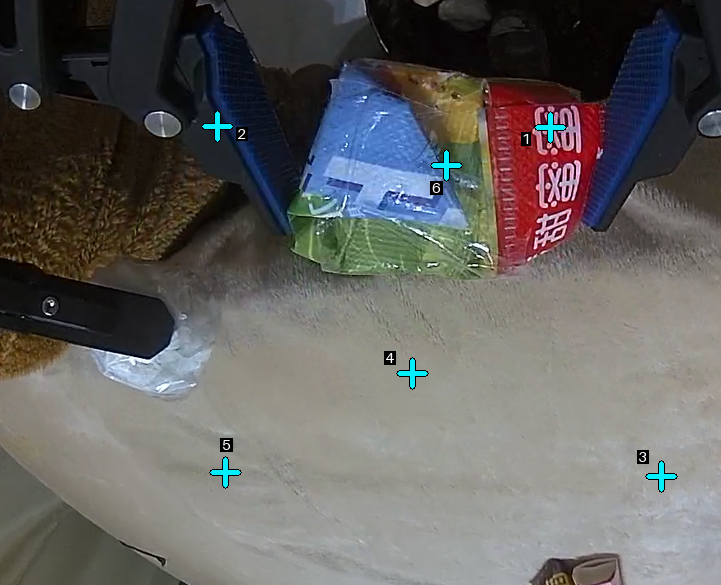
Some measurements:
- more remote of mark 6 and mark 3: mark 3
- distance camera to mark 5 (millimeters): 413
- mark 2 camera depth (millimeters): 84
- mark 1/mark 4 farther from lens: mark 4
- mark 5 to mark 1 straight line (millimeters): 403
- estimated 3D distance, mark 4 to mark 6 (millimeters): 169
